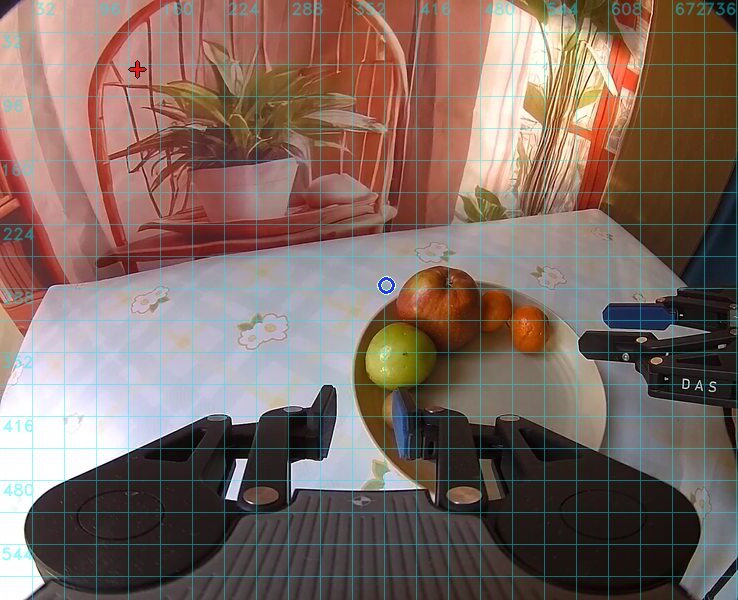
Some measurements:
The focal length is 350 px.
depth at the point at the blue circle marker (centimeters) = 33.2
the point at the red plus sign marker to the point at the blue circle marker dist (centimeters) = 38.0
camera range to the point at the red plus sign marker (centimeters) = 25.1
